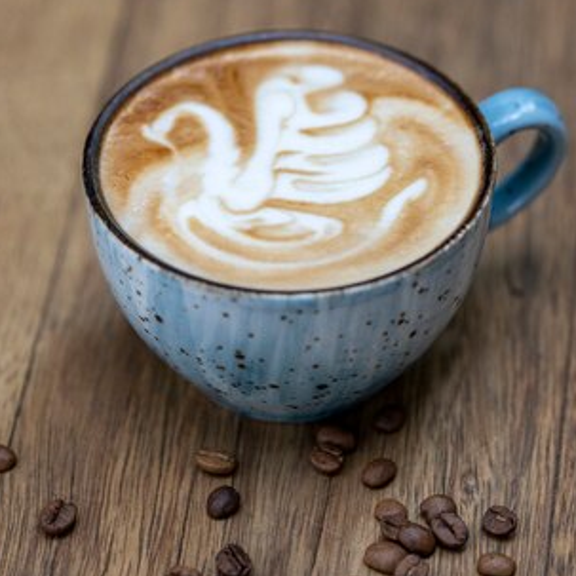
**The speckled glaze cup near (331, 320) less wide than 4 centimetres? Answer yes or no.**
No.

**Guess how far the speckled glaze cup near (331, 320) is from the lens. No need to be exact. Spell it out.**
Fifty-six centimetres.

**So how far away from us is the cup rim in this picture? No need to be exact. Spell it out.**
Sixty-four centimetres.

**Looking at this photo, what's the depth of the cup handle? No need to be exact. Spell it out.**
Sixty-four centimetres.

